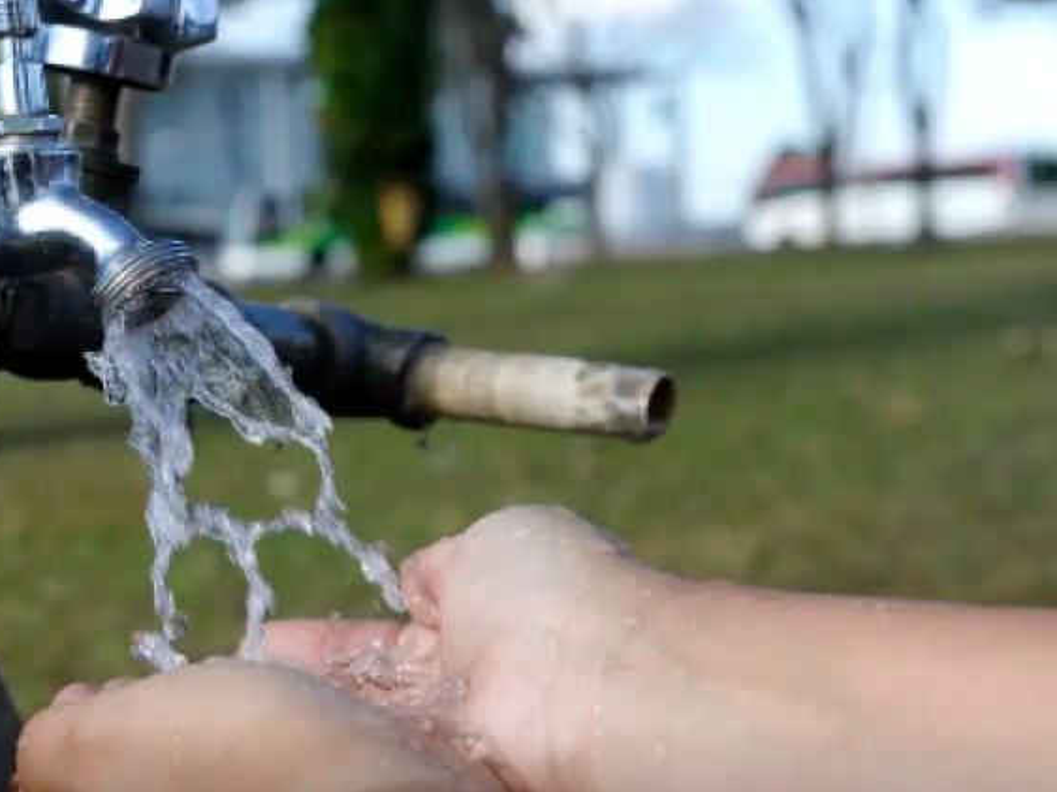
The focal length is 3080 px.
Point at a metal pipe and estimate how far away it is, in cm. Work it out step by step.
Pixel: (542, 394)
Edges: (407, 380), (676, 407)
Apparent size = sqrt((676 - 407)^2 + (407 - 380)^2) = 270 px
True size ≈ 9.0 cm
Distance = focal length * true size / apparent size = 3080 * 9.0 / 270 = 102.7 cm
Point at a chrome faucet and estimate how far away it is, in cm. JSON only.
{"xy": [25, 158], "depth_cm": 81.6}
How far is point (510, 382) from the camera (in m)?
1.03
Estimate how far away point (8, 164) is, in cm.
81.5
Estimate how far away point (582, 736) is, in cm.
78.1
